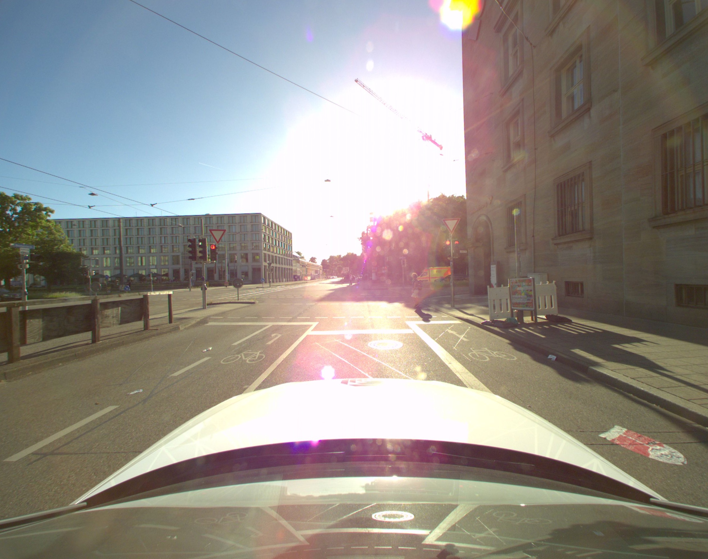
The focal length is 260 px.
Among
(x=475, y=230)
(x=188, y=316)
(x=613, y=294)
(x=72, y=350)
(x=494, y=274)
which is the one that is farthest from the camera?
(x=475, y=230)

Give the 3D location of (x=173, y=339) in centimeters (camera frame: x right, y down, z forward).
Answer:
(-487, 160, 696)

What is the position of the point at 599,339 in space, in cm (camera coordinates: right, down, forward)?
(483, 123, 532)

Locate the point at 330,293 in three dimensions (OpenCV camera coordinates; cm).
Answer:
(-259, 144, 2453)

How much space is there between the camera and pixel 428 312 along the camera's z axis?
11598mm

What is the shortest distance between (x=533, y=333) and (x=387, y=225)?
46351mm

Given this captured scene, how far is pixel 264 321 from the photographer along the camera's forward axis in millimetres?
9779

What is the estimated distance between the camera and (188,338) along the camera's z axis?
710cm

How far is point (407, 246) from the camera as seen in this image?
154 feet

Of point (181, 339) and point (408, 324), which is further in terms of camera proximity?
point (408, 324)

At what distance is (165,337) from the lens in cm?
723

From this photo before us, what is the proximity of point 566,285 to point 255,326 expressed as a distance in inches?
436

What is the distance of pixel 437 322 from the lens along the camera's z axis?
8920 mm

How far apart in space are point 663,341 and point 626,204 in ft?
14.2

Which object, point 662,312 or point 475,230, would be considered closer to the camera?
point 662,312

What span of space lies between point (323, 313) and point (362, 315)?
73.9 inches

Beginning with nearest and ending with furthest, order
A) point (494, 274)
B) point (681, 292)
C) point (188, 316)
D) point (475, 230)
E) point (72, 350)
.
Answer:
point (72, 350)
point (681, 292)
point (188, 316)
point (494, 274)
point (475, 230)

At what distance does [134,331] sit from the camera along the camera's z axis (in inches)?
296

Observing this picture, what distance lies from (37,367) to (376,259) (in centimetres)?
4655

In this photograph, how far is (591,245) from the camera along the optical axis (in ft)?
27.9

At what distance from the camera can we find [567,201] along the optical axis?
379 inches

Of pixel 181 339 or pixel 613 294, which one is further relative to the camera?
pixel 613 294

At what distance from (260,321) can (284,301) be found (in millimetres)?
8249
